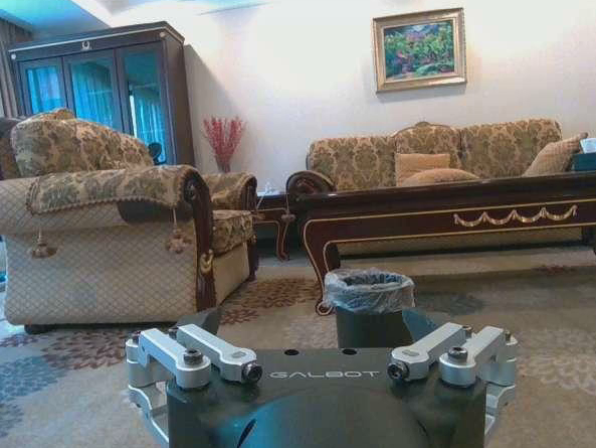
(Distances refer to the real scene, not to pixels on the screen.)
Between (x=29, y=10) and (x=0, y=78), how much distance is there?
2.224ft

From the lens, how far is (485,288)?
193.3cm

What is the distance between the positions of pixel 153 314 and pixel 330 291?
0.857 meters

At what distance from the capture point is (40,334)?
5.667 ft

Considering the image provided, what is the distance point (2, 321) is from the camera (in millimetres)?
1975

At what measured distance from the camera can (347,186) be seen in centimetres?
329.1

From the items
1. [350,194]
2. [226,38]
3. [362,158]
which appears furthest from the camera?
[226,38]

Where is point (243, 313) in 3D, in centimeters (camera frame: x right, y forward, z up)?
(-25.1, 183.8, -41.5)

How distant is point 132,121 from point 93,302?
95.86 inches

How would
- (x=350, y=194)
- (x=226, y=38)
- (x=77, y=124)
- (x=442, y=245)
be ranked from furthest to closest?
(x=226, y=38) > (x=442, y=245) > (x=77, y=124) > (x=350, y=194)

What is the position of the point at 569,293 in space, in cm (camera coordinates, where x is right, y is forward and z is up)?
(118.6, 173.6, -30.3)

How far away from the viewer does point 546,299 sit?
5.529 ft

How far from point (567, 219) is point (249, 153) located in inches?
113.12

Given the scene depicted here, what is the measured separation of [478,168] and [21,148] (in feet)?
10.342

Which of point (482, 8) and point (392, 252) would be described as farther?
point (482, 8)

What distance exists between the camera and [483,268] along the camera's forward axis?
234.2 centimetres

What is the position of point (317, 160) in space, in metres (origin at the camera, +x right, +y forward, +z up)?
(0.172, 3.523, 0.563)

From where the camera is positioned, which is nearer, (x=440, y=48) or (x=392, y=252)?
(x=392, y=252)

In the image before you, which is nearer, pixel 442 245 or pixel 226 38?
pixel 442 245

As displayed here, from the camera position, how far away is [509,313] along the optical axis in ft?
5.114

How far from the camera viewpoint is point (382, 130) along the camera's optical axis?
3.733 meters

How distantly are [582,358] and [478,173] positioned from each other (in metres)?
2.303

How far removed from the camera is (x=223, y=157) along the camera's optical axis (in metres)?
3.768
